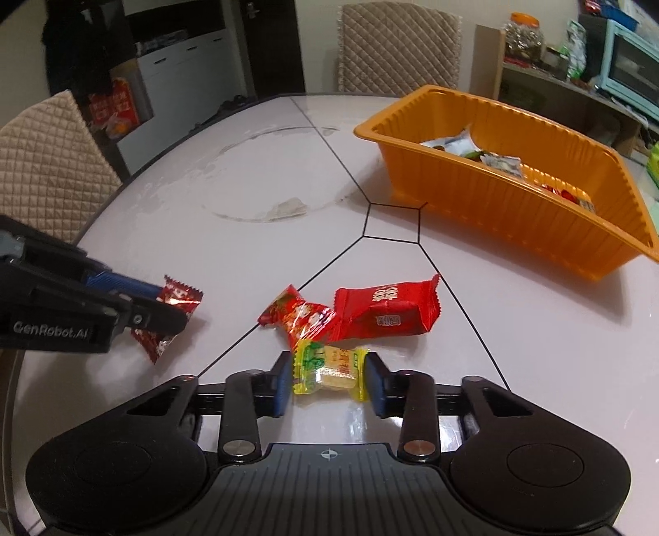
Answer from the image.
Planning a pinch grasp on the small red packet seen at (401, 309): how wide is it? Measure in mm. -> roughly 29 mm
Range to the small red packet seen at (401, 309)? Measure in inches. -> roughly 6.4 in
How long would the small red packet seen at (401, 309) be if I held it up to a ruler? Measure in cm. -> roughly 5.8 cm
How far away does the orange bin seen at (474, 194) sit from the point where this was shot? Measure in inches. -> roughly 8.5 in
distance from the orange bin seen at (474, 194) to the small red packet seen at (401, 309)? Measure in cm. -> roughly 12.5 cm
